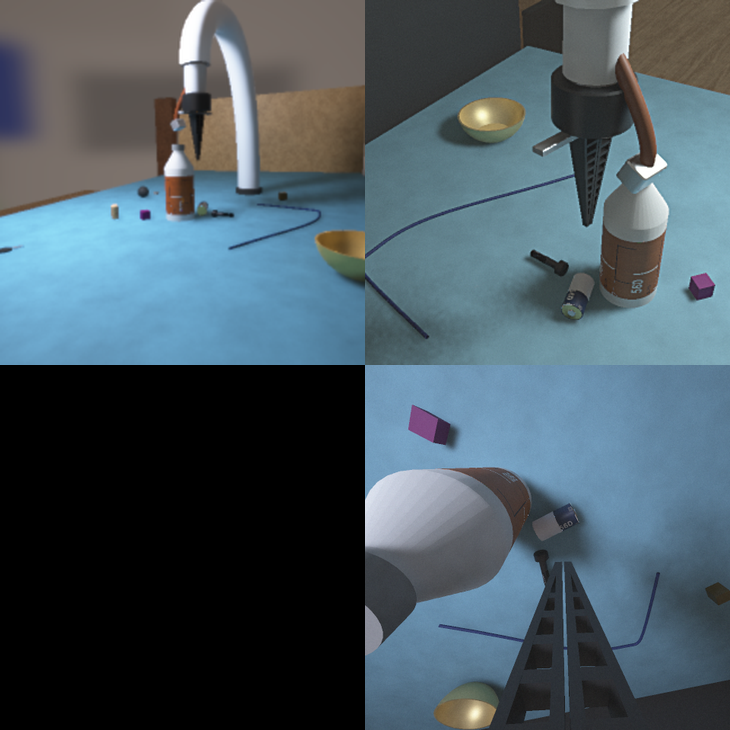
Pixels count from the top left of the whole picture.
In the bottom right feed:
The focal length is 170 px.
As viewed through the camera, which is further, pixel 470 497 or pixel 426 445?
pixel 426 445

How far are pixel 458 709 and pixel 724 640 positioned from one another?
557mm

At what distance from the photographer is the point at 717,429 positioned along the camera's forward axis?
0.542ft

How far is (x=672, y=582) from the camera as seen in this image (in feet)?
0.824

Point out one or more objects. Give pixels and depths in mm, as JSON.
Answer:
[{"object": "bolt", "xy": [541, 559], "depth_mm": 222}, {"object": "battery", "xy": [555, 522], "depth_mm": 194}, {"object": "bowl", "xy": [467, 708], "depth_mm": 385}, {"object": "block", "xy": [428, 426], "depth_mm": 168}, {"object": "bottle", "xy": [418, 549], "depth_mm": 69}, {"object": "cube", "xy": [719, 593], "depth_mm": 234}]

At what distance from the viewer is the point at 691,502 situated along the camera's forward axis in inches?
7.83

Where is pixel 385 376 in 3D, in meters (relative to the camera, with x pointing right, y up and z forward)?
(-0.139, 0.150, 0.173)

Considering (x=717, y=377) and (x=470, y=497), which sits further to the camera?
(x=717, y=377)

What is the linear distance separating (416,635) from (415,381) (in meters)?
0.338

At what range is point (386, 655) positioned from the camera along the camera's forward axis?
13.36 inches

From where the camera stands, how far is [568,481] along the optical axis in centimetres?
19.9

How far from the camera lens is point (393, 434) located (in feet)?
0.629

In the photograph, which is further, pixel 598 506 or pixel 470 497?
pixel 598 506

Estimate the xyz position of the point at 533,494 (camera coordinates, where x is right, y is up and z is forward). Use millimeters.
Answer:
(-13, 62, 207)

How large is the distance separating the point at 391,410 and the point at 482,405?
0.274 feet

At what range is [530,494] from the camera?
0.204 metres

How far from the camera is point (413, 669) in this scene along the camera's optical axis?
13.99 inches

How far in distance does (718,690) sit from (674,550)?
17.54 inches
